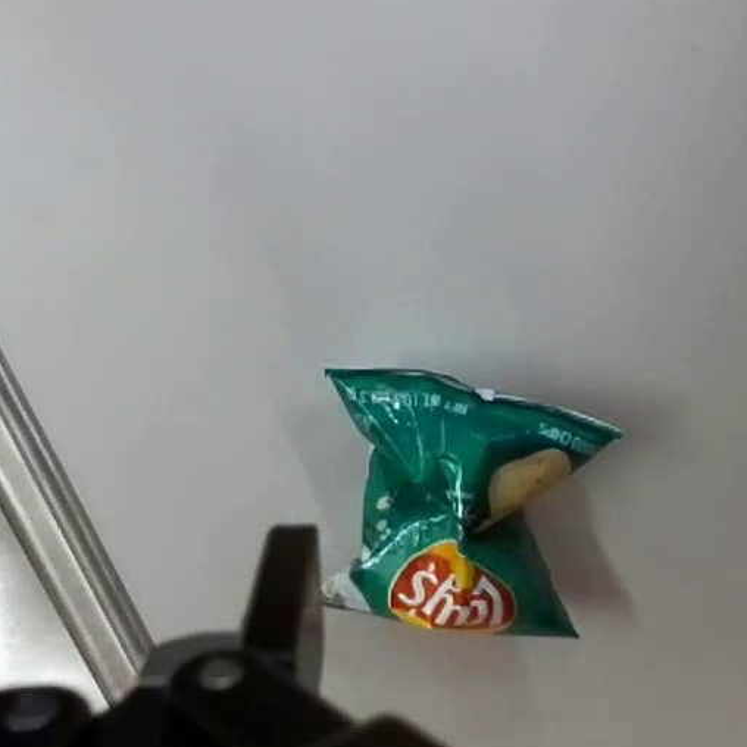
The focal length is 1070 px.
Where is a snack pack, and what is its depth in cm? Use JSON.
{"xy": [472, 446], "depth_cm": 44.2}
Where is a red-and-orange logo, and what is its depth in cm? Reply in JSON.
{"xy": [446, 593], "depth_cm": 46.7}
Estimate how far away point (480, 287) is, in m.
0.490
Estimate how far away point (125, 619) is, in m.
0.534
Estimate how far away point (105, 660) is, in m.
0.539
